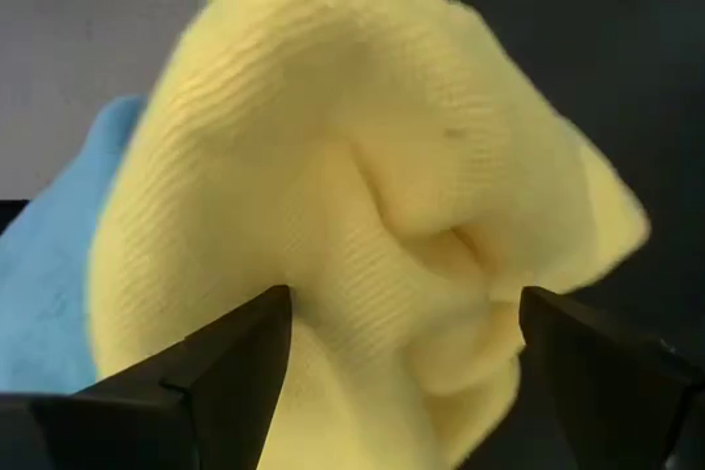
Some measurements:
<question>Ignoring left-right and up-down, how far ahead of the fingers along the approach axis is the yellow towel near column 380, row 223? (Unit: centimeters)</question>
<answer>0.5 centimetres</answer>
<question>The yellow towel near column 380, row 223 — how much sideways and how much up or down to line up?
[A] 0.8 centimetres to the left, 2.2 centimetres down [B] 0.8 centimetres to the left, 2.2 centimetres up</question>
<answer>[B]</answer>
